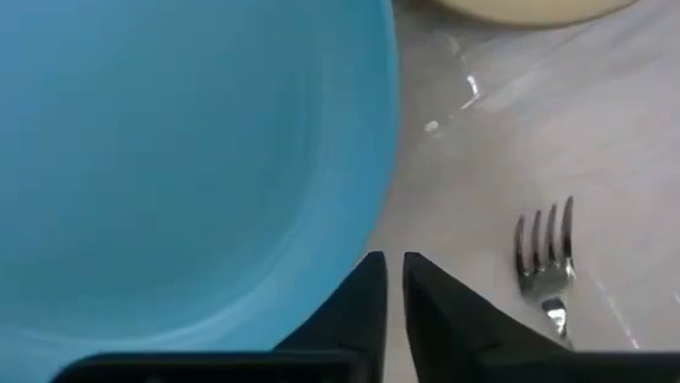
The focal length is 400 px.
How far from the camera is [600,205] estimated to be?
0.172 meters

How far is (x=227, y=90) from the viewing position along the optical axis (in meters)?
0.162

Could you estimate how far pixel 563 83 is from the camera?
0.158 meters

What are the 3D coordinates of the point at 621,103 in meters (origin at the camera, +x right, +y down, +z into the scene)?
(0.116, -0.036, 0.159)

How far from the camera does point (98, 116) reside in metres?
0.167

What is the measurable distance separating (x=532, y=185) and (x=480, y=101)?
4.4cm

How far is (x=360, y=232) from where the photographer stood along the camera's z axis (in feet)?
0.532

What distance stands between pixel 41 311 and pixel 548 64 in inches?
9.95

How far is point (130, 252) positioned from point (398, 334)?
0.132 metres

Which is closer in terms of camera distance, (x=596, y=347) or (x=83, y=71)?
(x=83, y=71)

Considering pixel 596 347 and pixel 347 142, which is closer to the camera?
pixel 347 142

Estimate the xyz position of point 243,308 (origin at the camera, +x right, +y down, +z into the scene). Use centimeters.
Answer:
(-4.5, 5.4, 18.7)

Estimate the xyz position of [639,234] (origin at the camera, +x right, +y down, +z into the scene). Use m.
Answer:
(0.138, 0.020, 0.175)

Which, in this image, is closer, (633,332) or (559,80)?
(559,80)

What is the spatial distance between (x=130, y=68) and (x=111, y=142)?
32mm

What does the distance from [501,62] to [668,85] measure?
7.0cm

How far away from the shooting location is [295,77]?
159 mm

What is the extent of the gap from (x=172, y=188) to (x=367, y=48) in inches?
3.96

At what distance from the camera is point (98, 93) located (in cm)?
16.4

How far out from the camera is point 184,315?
193mm

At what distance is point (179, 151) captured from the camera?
17.0cm
